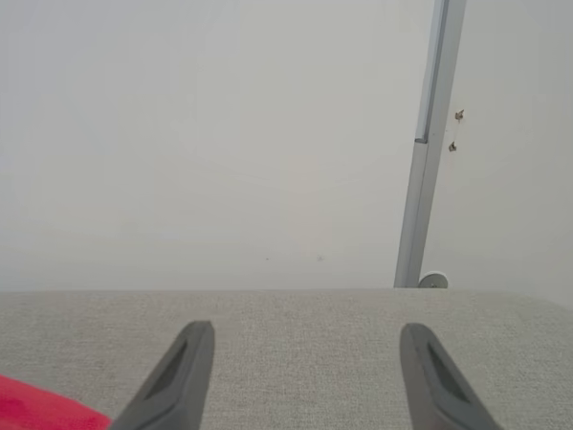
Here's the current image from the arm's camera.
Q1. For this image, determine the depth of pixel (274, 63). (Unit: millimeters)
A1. 503 millimeters

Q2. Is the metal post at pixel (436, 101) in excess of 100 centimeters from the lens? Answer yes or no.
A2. no

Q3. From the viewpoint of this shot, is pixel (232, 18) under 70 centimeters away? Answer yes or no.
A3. yes

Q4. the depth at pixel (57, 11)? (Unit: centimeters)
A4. 46 centimeters

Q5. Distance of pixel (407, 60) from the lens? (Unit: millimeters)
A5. 515 millimeters

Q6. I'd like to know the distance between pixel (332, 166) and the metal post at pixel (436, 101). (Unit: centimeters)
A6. 15 centimeters

